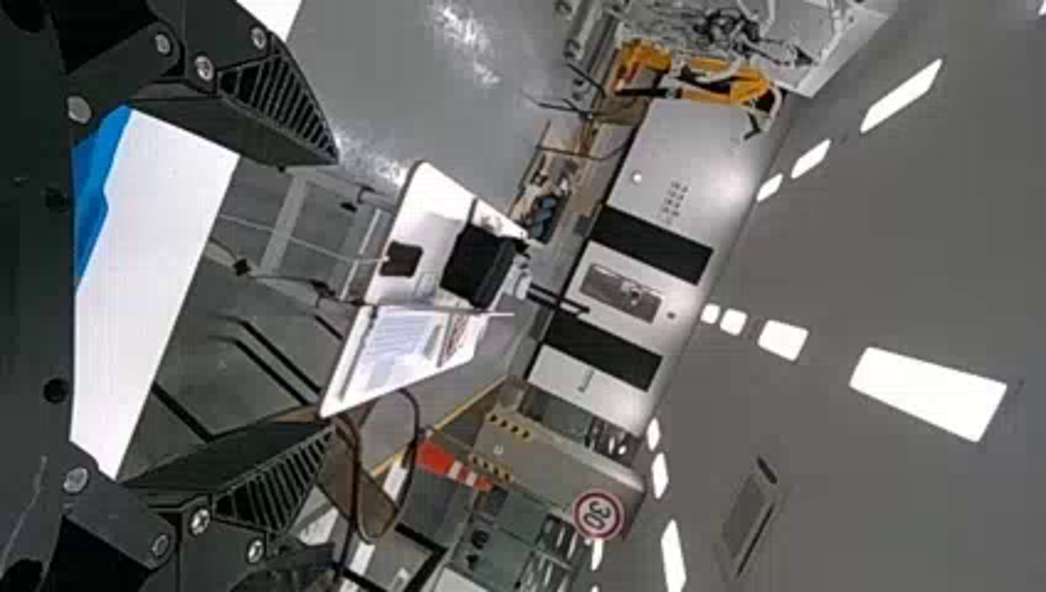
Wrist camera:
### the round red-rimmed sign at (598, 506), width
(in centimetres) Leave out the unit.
45.2

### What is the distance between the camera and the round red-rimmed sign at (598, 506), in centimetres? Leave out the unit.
491.7

